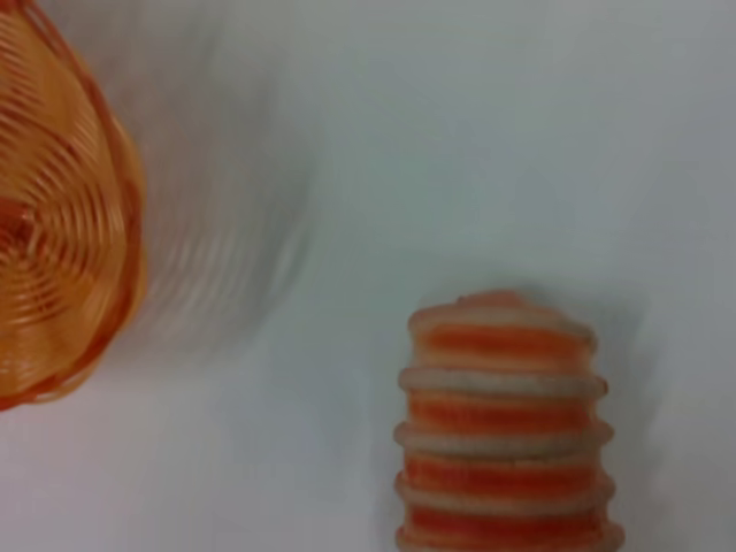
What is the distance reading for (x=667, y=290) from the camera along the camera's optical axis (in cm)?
21.9

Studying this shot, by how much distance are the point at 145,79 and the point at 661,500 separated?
214mm

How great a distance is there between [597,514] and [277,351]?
10.7 cm

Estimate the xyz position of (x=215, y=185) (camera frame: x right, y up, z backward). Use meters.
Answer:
(-0.053, 0.031, -0.232)

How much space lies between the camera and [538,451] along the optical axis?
0.603 ft

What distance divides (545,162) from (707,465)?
4.15 inches

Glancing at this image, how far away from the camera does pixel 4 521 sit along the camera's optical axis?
232 millimetres

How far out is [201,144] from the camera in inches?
9.20

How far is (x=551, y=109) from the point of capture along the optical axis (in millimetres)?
227

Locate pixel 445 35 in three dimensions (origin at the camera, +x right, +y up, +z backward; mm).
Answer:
(23, 80, -231)

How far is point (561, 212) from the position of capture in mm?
223

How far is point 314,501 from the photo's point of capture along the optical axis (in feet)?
0.73

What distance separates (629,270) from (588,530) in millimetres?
80

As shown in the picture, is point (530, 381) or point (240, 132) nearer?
point (530, 381)

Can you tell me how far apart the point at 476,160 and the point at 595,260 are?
1.95 inches

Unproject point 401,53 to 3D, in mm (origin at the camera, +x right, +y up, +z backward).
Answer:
(9, 74, -231)

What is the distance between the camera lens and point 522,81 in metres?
0.23

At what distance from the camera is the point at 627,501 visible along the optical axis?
21.5cm

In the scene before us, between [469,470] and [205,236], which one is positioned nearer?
[469,470]

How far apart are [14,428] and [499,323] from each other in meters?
0.16
